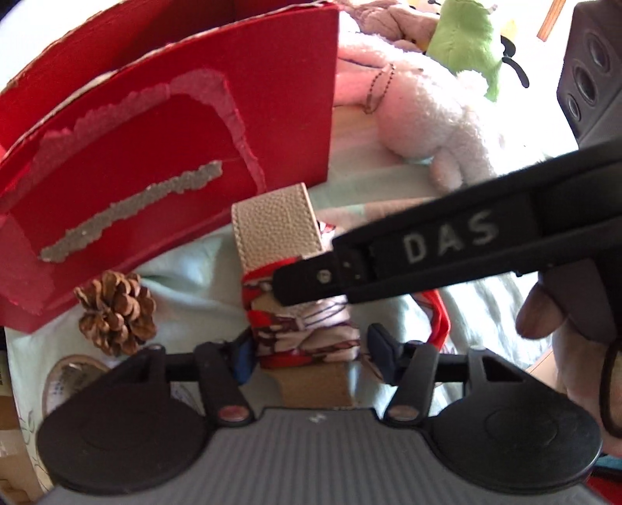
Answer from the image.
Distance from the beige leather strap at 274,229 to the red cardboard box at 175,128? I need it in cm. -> Just about 6.7 centimetres.
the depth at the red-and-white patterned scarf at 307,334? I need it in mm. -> It's 118 millimetres away.
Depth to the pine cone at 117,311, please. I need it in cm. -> It's 13.7 centimetres away.
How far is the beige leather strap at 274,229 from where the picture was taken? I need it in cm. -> It's about 13.1 centimetres away.
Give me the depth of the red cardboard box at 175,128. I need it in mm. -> 108 millimetres or so.
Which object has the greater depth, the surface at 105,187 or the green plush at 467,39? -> I think the green plush at 467,39.
